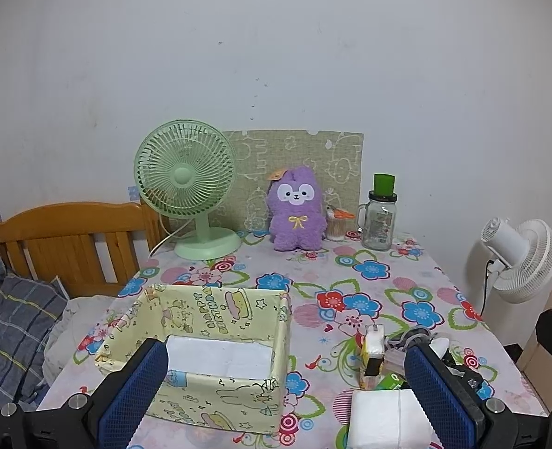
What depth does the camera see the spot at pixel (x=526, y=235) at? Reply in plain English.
The z-distance from the camera to the spot at pixel (x=526, y=235) is 642 millimeters.
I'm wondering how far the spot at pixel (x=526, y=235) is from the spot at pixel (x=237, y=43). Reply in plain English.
From the spot at pixel (x=237, y=43) to the spot at pixel (x=526, y=235) it is 1017 millimeters.
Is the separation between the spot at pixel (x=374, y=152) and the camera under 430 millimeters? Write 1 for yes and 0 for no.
0
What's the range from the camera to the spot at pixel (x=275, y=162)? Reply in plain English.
From the lens, the spot at pixel (x=275, y=162) is about 770 millimeters away.
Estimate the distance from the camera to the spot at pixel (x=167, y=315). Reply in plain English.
The camera sees the spot at pixel (x=167, y=315) at a depth of 378 millimeters.
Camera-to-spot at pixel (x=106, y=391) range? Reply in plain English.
Seen from the camera, the spot at pixel (x=106, y=391) lies at a depth of 65 millimeters.
